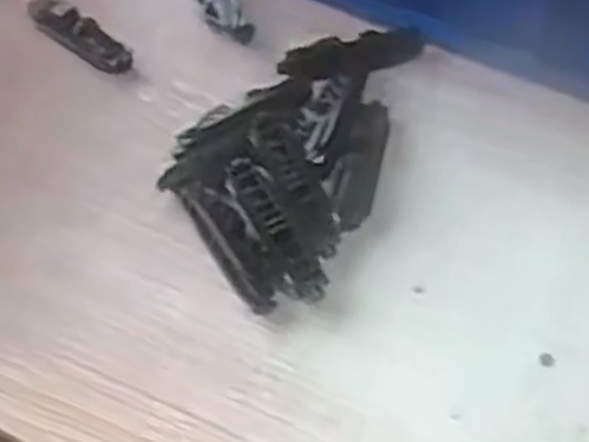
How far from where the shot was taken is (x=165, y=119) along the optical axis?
50.6 centimetres

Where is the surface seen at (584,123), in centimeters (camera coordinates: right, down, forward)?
(15.2, -5.1, 48.8)

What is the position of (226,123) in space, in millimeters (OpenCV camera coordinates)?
(-35, -50, 480)

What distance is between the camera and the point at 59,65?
1.764ft

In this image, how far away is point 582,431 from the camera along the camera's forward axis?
0.389 m

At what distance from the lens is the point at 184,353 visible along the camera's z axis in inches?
16.58

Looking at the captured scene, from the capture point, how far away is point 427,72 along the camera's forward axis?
51.3 cm

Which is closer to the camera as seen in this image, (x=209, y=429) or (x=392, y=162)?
(x=209, y=429)

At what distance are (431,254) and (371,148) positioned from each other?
6.8 cm

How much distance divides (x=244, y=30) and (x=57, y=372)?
221 mm

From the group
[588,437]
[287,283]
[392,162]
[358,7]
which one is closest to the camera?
[588,437]

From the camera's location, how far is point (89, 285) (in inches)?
17.58

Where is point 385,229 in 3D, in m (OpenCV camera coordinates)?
(0.044, 0.004, 0.452)

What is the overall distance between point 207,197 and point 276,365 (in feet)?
0.302

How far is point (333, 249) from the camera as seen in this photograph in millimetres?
442

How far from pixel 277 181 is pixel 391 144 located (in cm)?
6.8

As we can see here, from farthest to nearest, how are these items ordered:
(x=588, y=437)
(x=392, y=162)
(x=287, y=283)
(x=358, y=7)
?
(x=358, y=7)
(x=392, y=162)
(x=287, y=283)
(x=588, y=437)

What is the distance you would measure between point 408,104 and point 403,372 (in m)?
0.156

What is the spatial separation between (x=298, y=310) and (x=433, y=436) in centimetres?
8.4

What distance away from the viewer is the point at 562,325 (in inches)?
16.55

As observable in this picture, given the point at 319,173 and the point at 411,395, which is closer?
the point at 411,395

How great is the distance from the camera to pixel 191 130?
0.485 metres

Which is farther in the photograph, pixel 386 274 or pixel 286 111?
pixel 286 111
